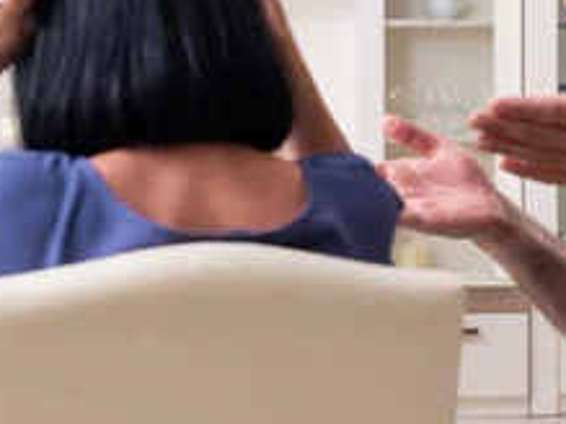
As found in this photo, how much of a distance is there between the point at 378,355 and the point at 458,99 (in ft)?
16.9

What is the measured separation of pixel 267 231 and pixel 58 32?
0.69ft

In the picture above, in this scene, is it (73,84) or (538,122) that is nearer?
(73,84)

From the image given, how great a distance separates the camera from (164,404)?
1.20m

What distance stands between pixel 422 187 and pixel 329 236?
1.44 feet

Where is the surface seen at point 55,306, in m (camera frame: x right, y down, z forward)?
(-0.15, 0.06, 1.17)

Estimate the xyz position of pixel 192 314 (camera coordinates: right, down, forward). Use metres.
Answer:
(-0.06, 0.07, 1.19)

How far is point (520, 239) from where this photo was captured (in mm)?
1843

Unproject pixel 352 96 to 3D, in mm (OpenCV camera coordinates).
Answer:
(247, -408, 6529)

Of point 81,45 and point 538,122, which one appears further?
point 538,122

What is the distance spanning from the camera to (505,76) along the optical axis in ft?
20.6

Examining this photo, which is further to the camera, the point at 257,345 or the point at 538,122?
the point at 538,122

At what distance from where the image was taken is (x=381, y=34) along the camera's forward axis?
627 centimetres

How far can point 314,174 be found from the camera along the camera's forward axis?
4.63 ft

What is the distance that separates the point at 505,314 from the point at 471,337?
136 mm

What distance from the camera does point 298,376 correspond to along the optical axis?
1.23 metres

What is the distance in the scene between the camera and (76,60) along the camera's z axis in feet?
4.35

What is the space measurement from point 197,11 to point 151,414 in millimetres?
305

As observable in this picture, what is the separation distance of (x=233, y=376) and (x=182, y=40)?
26cm

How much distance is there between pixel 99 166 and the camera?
132cm

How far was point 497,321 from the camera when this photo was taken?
6162 mm
